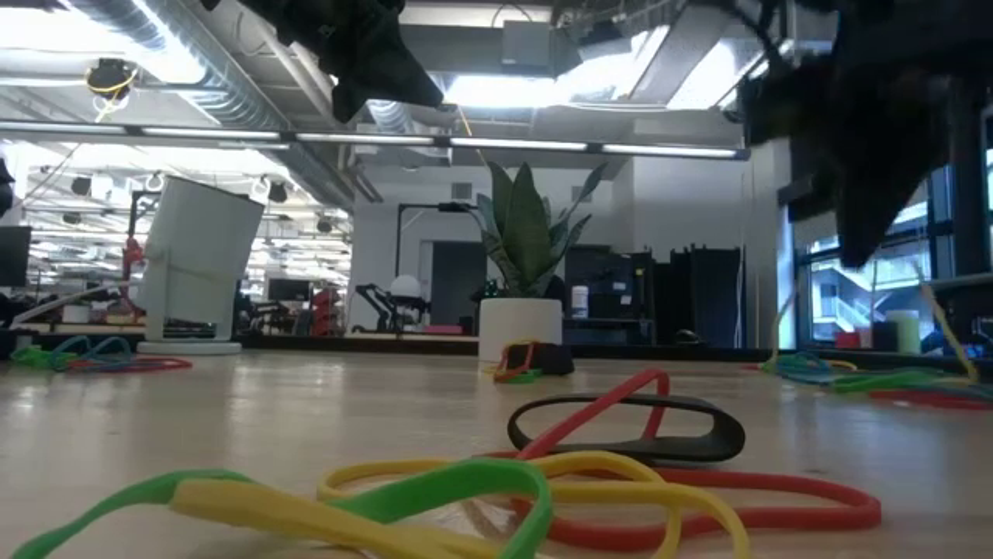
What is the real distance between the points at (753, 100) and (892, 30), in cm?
9.2
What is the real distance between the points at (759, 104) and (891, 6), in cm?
8.7
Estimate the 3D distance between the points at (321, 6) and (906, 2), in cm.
40.1
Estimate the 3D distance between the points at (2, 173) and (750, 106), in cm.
56.7
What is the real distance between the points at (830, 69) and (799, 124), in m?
0.045
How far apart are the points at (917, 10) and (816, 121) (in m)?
0.075
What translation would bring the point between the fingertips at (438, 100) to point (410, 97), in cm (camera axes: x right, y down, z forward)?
-2.4, -0.1, -0.5
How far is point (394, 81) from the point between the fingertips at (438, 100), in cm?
4.2
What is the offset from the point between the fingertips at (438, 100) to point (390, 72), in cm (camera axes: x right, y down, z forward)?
-3.7, -1.4, -2.7
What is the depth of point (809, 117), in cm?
33.9
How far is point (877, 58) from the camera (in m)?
0.241
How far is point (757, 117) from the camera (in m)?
0.335
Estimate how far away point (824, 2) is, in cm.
31.5
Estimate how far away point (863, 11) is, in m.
0.316
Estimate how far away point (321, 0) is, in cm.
40.5
